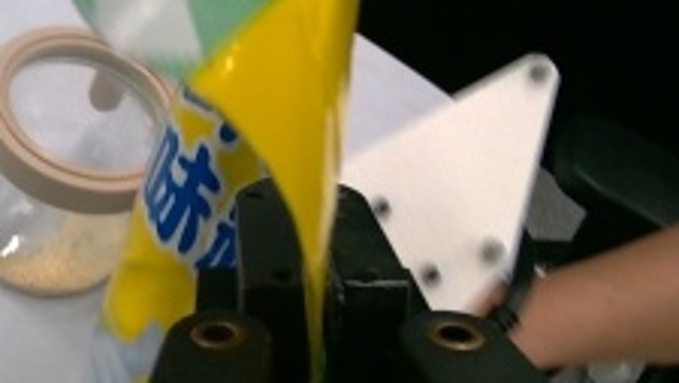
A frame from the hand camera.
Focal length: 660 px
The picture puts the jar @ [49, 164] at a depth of 8.4 inches.
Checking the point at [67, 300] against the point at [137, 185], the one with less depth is the point at [137, 185].
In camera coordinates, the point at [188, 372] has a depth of 2.6 inches.
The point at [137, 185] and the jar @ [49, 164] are 1.2 inches apart.
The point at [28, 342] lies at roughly 10.4 inches from the camera.
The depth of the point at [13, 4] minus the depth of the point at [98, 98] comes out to 3.7 inches.
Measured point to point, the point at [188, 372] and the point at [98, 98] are 9.0 inches apart.
